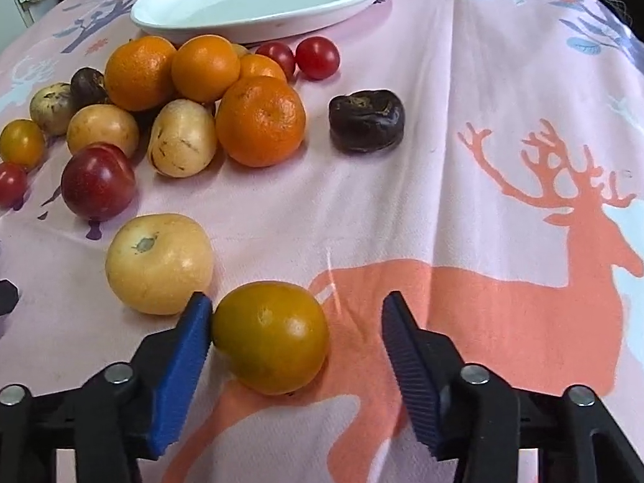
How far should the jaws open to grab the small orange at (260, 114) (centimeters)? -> 4.4 cm
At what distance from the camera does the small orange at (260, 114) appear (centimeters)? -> 17.5 cm
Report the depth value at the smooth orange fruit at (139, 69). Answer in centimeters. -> 18.6 cm
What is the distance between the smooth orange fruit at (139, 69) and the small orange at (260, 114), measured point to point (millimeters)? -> 75 mm
